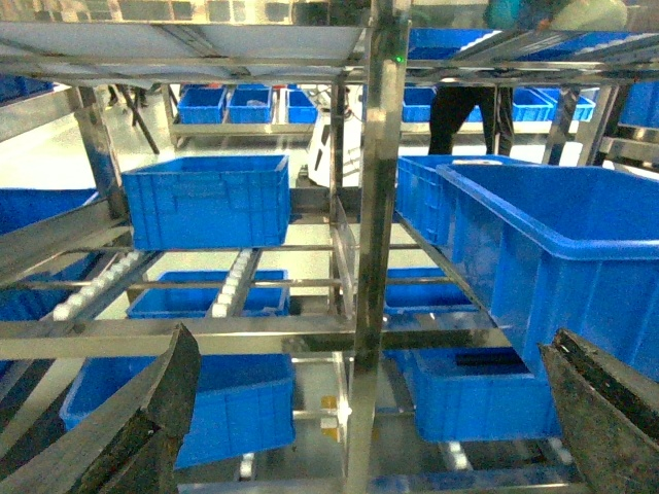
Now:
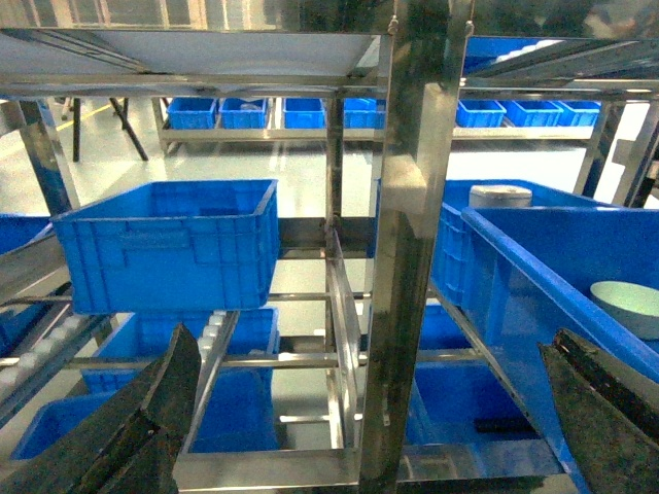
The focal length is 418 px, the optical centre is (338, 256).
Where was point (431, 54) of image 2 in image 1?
[392, 40]
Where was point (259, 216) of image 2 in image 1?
[279, 172]
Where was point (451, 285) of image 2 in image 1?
[430, 229]
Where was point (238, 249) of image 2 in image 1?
[263, 198]
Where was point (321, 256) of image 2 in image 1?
[325, 222]
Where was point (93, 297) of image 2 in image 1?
[149, 237]
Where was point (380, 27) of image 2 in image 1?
[364, 21]
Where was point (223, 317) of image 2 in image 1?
[250, 253]
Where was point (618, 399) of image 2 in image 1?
on the gripper
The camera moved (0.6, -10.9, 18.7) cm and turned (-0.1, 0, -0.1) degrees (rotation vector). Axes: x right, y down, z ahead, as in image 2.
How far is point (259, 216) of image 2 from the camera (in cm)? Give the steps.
In image 1: (279, 172)
Lens distortion: small
Without the rotation = (279, 172) rotated by (0.1, 0, 0.1) degrees = (279, 171)
Parallax in y = 171 - 216 = -45 px
Pixels from centre = 171 - 256 = -85 px
Depth = (focal length * move down - pixels from centre * move ahead) / parallax = (418 * (-10.9) - (-85) * 18.7) / (-45) = (-4556.2 - (-1589.5)) / (-45) = -2966.7 / (-45) = 65.9 cm
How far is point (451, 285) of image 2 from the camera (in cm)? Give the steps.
In image 1: (430, 229)
Lens distortion: small
Without the rotation = (430, 229) rotated by (0.1, 0, 0.1) degrees = (430, 228)
Parallax in y = 228 - 285 = -57 px
Pixels from centre = 228 - 256 = -28 px
Depth = (focal length * move down - pixels from centre * move ahead) / parallax = (418 * (-10.9) - (-28) * 18.7) / (-57) = (-4556.2 - (-523.6)) / (-57) = -4032.6 / (-57) = 70.7 cm
